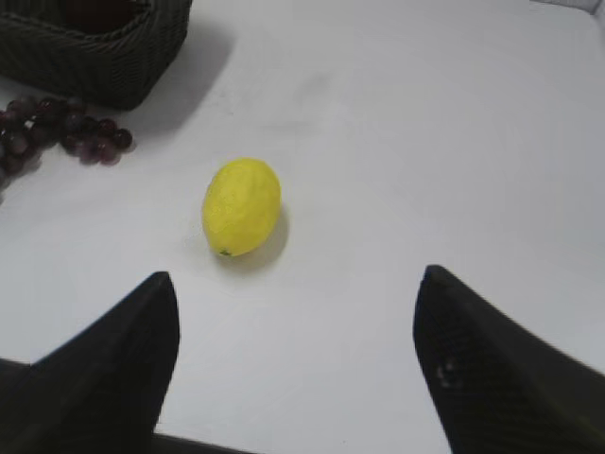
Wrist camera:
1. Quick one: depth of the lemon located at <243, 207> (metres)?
0.326 m
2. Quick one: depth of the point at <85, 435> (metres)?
0.072 m
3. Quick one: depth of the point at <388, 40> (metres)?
0.533 m
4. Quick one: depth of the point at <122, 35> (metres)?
0.368 m
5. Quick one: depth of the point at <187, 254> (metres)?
0.369 m
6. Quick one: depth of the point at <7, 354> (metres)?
0.320 m
